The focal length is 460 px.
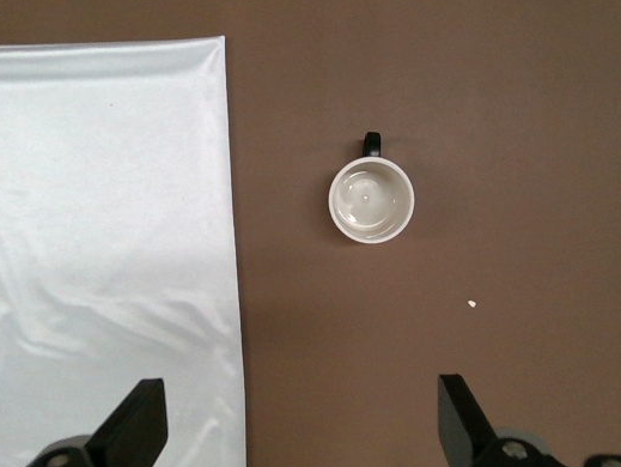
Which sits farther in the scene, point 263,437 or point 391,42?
point 263,437

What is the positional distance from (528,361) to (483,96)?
0.351 meters

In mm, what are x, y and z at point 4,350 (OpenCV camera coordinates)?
(-397, 151, 624)

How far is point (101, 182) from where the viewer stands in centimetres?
59.8

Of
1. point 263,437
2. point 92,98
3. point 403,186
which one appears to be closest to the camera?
point 403,186

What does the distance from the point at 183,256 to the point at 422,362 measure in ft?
1.114

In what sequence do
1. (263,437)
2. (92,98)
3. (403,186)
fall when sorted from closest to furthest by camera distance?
(403,186)
(92,98)
(263,437)

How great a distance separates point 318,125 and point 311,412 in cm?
37.5

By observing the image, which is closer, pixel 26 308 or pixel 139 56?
pixel 139 56

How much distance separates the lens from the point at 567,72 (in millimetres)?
562

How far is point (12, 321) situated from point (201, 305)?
0.247 m

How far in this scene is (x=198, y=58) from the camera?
22.68 inches

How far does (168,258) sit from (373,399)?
1.067 feet

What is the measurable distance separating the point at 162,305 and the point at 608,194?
23.43 inches

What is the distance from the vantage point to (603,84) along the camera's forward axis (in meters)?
0.562

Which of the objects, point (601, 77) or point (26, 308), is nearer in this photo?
point (601, 77)

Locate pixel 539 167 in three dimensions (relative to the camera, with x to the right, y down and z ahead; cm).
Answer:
(29.4, -8.5, 57.6)

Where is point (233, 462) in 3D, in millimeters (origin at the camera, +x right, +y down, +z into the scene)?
(-100, 302, 625)

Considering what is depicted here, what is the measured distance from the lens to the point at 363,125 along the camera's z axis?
0.581 metres

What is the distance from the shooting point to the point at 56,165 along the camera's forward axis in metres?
0.597

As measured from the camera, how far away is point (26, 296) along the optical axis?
61.6 cm

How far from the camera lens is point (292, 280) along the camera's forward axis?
0.604 m

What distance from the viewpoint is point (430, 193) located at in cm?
58.6
